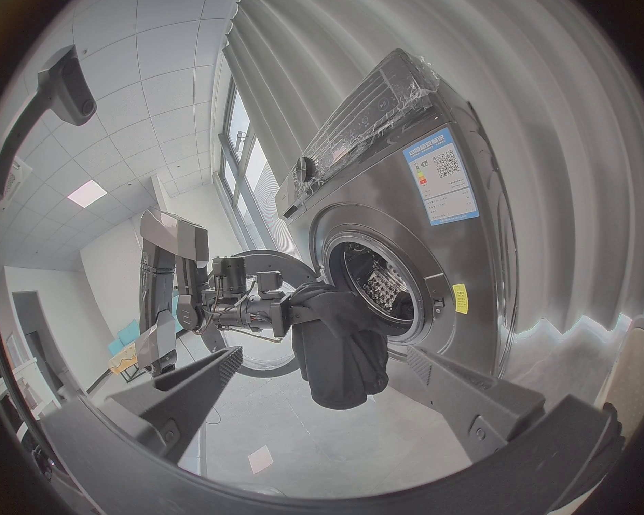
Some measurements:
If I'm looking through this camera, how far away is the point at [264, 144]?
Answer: about 1.209 m
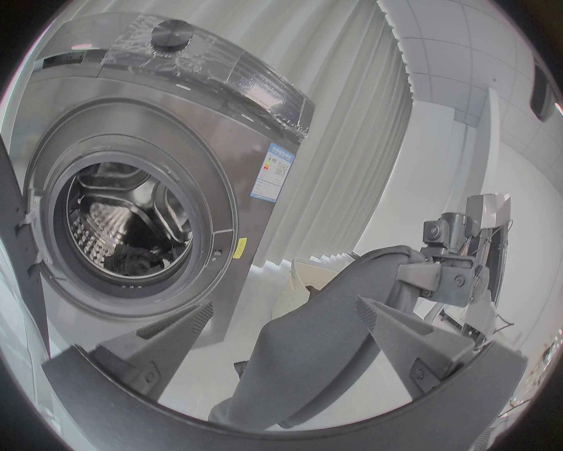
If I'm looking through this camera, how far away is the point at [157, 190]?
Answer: about 0.394 m
